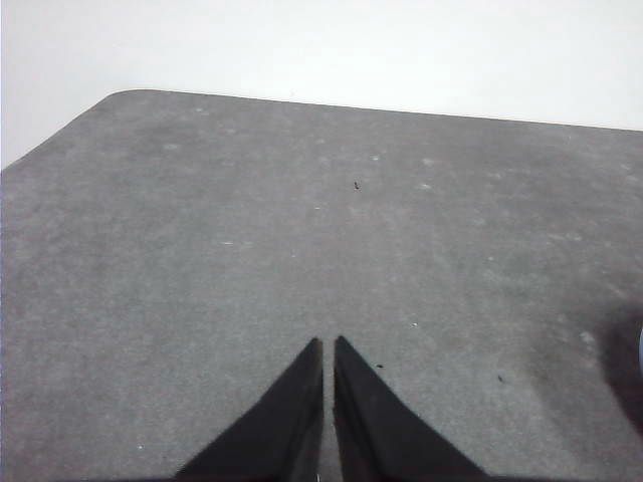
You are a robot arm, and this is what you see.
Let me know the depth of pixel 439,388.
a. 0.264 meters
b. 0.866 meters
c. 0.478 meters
a.
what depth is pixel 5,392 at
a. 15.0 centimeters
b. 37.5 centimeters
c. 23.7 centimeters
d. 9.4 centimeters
c.
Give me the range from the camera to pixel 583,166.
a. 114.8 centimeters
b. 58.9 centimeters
b.
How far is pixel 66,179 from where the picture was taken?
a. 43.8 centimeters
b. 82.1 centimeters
a.
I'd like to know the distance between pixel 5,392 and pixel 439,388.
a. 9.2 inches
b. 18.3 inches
a.
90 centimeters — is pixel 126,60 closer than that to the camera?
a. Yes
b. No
a.
